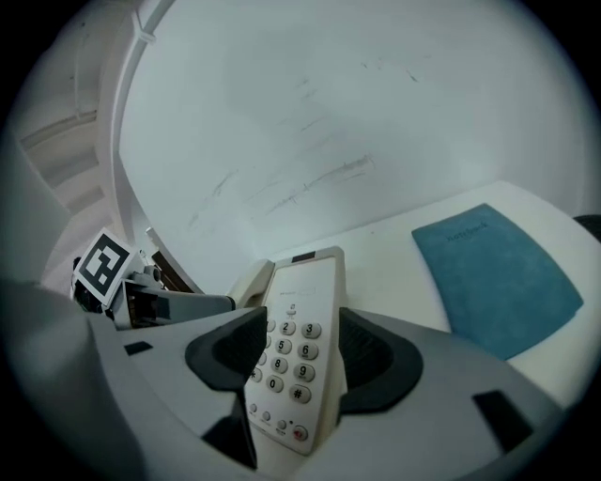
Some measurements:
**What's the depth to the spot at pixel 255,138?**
0.299 meters

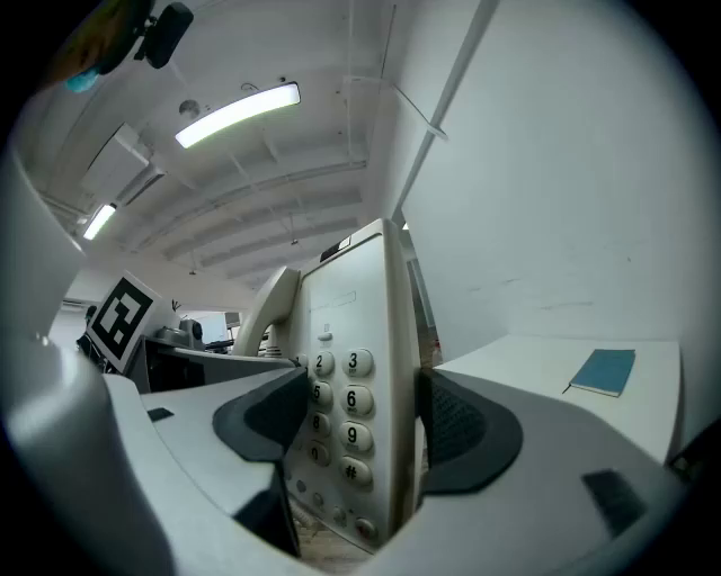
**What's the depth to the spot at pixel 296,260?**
5.570 meters

